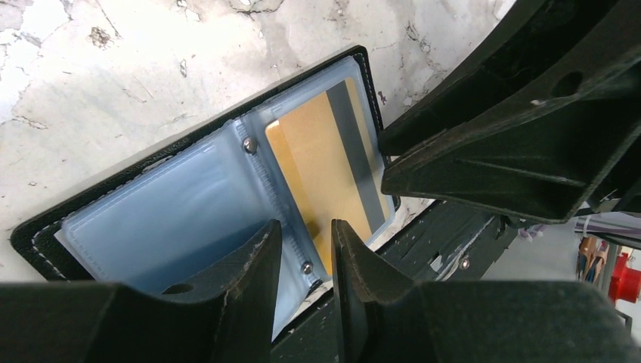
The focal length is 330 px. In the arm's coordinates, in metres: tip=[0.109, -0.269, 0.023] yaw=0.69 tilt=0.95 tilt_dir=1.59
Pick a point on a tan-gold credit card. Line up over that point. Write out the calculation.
Tan-gold credit card: at (321, 144)
Where the gripper would land: (303, 225)
Offset right in the picture ≈ 0.010 m
Offset up in the picture ≈ 0.037 m
Picture right, in the arm's axes = (cos(yaw), sin(yaw)) = (cos(0.69), sin(0.69)) = (0.771, 0.637)
Picture up, in the arm's axes = (-sin(yaw), cos(yaw)) = (-0.637, 0.771)
Move = offset right × picture right + offset up × picture up = 0.010 × (0.771, 0.637) + 0.037 × (-0.637, 0.771) = (-0.016, 0.035) m
New position = tip + move = (0.109, -0.269) + (-0.016, 0.035) = (0.093, -0.234) m
Length of the move = √((-0.016)² + 0.035²) = 0.038 m
Lined up to begin with (within 0.02 m)? 0.038 ≥ 0.02, so no
